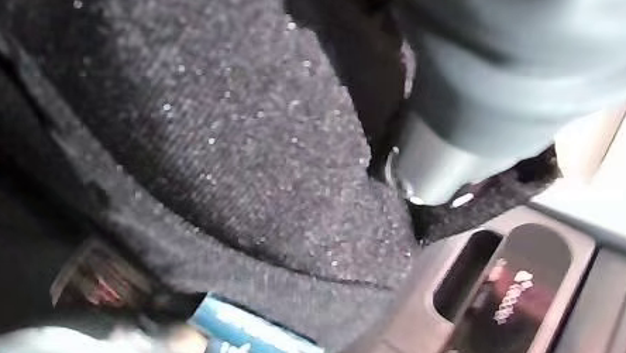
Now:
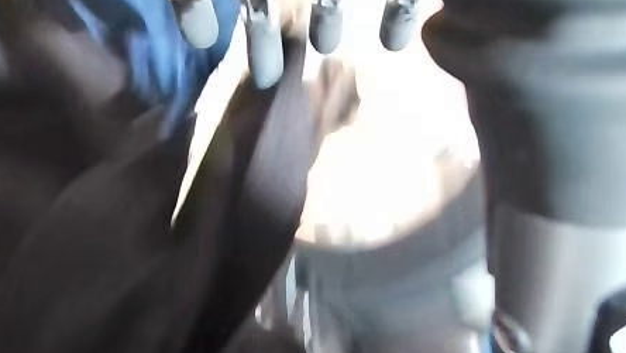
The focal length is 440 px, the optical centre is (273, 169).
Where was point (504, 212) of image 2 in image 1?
on the gripper
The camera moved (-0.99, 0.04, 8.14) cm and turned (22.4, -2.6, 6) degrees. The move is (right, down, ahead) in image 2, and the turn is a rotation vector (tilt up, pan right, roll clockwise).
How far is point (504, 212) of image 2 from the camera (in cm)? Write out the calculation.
In image 1: it moves with the camera, so can't triangulate
Depth by eye ≈ 6.5 cm
